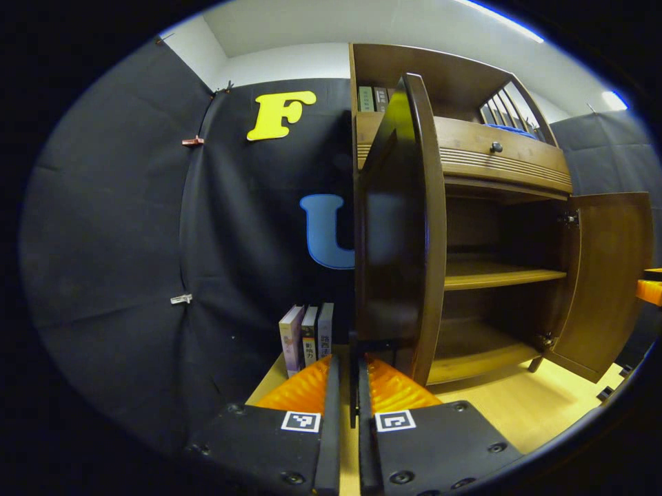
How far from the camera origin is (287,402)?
7.3cm

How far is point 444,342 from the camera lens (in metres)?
0.584

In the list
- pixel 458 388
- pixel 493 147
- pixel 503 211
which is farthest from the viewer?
pixel 503 211

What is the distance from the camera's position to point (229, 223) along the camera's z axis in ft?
2.635

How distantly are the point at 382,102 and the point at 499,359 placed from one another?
951 millimetres

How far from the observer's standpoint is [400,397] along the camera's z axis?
72 mm

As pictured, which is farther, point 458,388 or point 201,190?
point 201,190

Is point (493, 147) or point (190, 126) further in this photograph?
point (190, 126)

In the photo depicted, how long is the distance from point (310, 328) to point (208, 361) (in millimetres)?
677

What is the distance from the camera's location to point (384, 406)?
0.218 feet

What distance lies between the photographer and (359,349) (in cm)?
12.6

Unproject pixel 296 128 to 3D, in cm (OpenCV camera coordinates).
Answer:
(-15.2, -55.8, 77.8)

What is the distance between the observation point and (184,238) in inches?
28.95

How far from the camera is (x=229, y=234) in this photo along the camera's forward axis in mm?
808

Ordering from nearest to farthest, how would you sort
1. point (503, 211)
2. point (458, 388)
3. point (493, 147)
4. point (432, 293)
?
point (432, 293)
point (493, 147)
point (458, 388)
point (503, 211)

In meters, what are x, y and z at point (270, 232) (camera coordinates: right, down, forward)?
(-0.228, -0.067, 0.809)

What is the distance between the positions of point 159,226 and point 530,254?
124.1cm

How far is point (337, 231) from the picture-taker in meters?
0.795

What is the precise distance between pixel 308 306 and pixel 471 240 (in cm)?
60.8

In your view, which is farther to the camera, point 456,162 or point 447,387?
point 447,387

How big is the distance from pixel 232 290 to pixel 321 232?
45.3 cm

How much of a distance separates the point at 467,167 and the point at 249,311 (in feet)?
2.992

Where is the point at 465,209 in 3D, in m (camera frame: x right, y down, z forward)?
(0.462, -0.154, 0.653)
